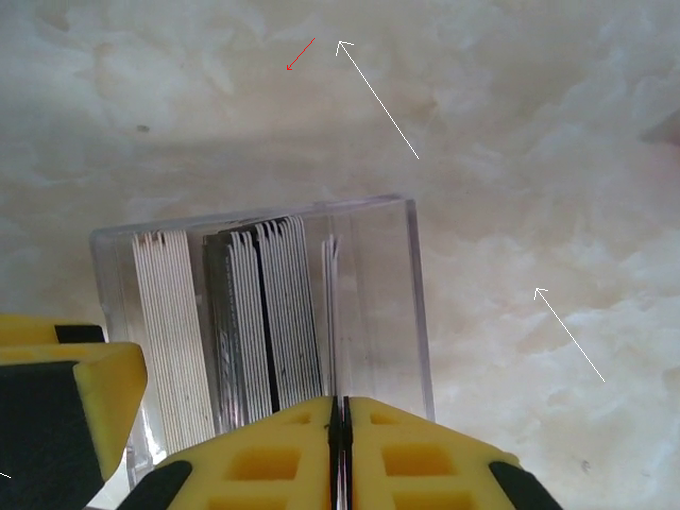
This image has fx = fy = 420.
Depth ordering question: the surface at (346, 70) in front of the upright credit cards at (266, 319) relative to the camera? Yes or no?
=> No.
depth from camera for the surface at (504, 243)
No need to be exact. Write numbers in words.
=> One hundred eighty-three millimetres.
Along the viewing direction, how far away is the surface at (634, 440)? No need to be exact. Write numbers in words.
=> One hundred ninety-three millimetres.
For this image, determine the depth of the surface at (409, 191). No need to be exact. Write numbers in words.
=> One hundred eighty millimetres.
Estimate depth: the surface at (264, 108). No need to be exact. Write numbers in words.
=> One hundred seventy-four millimetres.
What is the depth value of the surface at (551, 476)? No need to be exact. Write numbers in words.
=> One hundred ninety-two millimetres.
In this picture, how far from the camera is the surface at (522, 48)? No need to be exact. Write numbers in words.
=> One hundred seventy-seven millimetres.
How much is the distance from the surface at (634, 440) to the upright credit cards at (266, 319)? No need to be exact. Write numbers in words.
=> One hundred ninety millimetres.
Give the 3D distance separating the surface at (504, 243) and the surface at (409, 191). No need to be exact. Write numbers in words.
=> Forty-eight millimetres.
